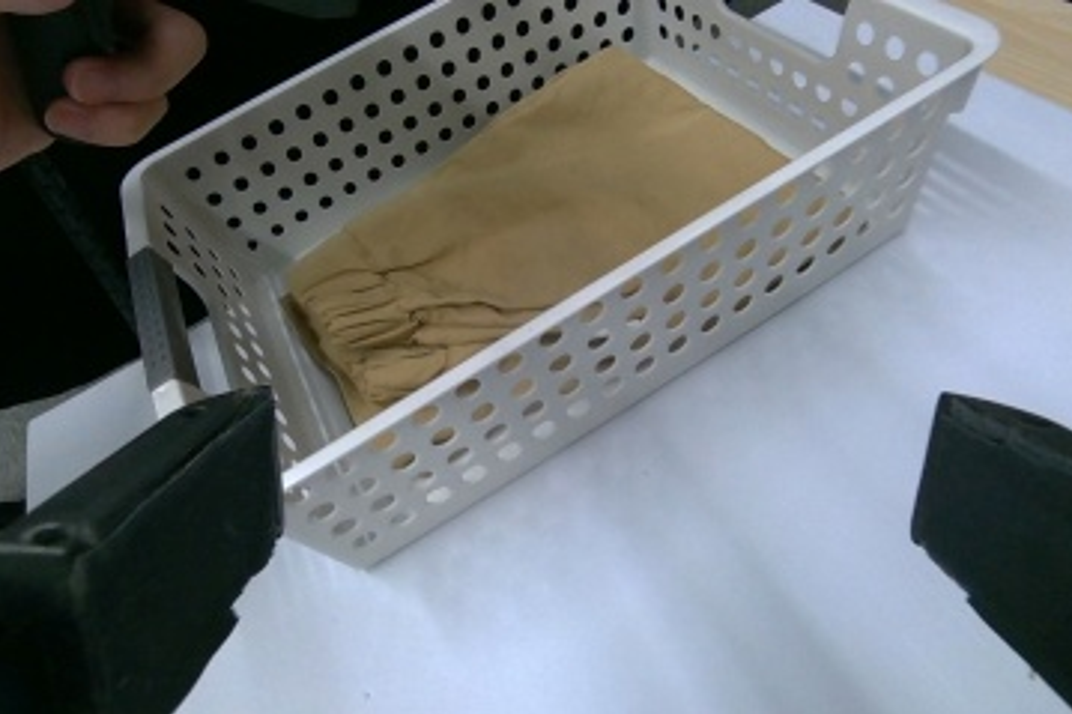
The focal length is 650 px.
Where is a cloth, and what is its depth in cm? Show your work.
Position in the image: (607, 156)
Edge pixels: (315, 337), (700, 102)
Apparent span = √((700 - 315)² + (337 - 102)²) = 451 px
Actual span ≈ 21.9 cm
Depth = focal length · actual span / apparent span = 650 · 21.9 / 451 = 31.6 cm
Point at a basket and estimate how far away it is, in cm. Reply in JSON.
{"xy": [252, 189], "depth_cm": 32.3}
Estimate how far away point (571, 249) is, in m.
0.282
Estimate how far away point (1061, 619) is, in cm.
6.7
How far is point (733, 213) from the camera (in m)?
0.192
